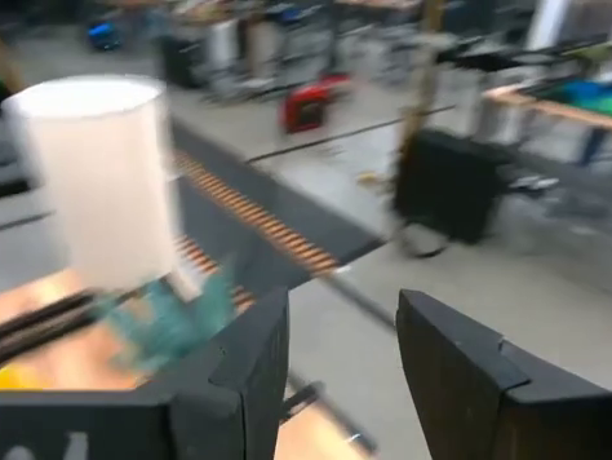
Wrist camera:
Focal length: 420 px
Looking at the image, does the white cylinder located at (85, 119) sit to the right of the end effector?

No

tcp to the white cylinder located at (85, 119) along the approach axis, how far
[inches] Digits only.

14.2

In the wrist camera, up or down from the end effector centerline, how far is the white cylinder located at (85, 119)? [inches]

0.4 up

